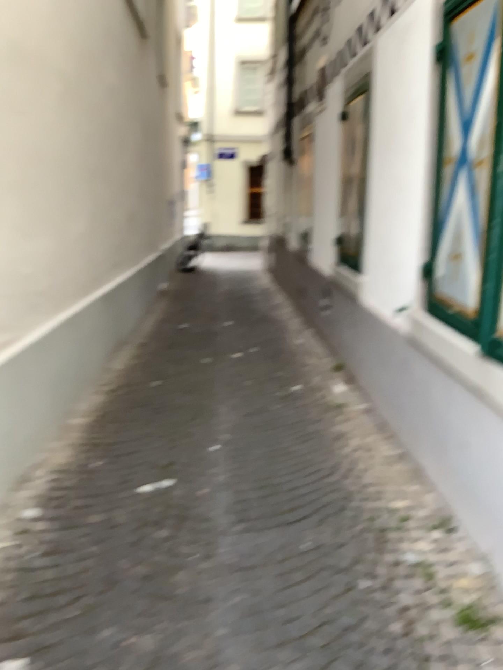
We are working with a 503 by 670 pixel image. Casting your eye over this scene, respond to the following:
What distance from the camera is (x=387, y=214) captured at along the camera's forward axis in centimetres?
364

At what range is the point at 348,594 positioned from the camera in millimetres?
2172

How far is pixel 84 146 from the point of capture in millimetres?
4137

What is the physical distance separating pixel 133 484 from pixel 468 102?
2417 mm

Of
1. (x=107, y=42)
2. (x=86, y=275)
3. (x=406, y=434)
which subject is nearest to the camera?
(x=406, y=434)

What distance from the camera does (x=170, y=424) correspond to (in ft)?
12.6

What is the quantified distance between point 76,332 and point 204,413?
107 centimetres

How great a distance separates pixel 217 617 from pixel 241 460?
1300mm

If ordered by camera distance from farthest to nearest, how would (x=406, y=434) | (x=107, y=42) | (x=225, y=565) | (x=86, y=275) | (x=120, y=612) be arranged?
(x=107, y=42), (x=86, y=275), (x=406, y=434), (x=225, y=565), (x=120, y=612)

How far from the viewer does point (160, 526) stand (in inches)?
103

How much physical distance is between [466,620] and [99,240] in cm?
383

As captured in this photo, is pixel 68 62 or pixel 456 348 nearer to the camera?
pixel 456 348

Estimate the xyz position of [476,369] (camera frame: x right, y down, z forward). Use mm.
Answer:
(909, 146, 2295)

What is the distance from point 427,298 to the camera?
2.88 meters

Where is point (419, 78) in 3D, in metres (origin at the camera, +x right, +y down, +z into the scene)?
(0.87, -1.34, 2.97)

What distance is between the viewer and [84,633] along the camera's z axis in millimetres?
1946

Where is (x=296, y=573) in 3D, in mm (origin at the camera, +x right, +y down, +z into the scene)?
(177, 982, 2312)

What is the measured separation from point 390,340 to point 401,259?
513 mm

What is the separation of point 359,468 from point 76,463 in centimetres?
159

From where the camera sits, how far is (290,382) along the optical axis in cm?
477

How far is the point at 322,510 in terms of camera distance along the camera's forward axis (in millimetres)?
2775

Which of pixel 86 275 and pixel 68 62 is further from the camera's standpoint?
pixel 86 275

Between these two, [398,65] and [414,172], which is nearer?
[414,172]
